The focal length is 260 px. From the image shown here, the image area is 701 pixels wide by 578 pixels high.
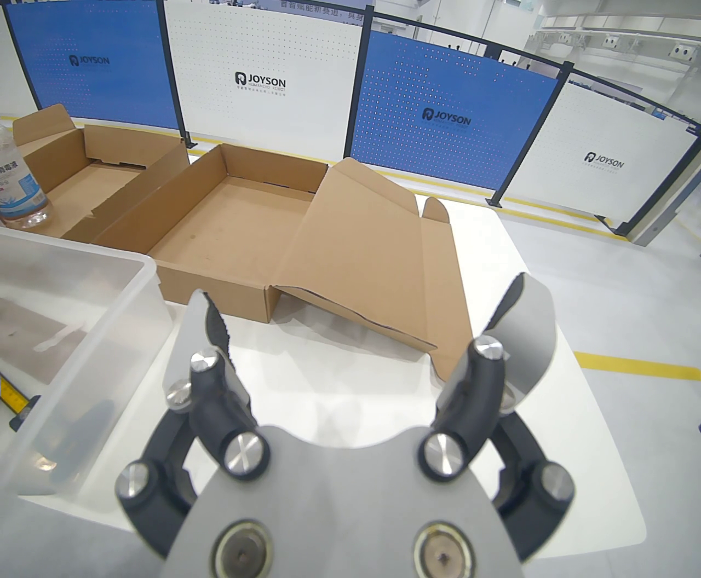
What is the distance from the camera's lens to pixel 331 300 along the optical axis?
0.878ft

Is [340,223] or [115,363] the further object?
[340,223]

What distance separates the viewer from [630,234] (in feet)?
7.879

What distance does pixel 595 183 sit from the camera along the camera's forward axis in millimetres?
2232

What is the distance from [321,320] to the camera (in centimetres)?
33.4

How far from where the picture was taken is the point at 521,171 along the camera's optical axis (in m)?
2.264

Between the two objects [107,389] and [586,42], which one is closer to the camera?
[107,389]

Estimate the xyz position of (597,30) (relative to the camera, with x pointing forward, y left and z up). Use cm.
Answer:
(228.5, -249.8, 249.8)

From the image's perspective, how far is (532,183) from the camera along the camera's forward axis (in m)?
2.319

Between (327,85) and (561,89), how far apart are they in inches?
68.56

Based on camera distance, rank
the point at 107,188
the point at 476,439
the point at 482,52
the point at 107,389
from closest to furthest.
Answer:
1. the point at 476,439
2. the point at 107,389
3. the point at 107,188
4. the point at 482,52

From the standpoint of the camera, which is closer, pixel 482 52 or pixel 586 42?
pixel 482 52

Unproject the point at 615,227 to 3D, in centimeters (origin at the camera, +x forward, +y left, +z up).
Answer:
(252.4, -272.1, 50.9)

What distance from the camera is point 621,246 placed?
227.6 centimetres

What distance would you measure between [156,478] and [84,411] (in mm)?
198

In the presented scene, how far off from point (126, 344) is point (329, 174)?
0.382m

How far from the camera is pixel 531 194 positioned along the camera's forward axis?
7.879 ft

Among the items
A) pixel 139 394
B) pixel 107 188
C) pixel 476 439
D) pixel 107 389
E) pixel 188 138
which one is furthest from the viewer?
pixel 188 138

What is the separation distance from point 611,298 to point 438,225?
204.4cm

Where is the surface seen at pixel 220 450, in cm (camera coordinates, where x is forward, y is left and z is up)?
(6.3, 3.2, -4.3)

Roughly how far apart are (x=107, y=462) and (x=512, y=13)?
147.11 inches

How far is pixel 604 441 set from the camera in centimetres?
27.9

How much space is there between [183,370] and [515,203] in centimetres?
299.9
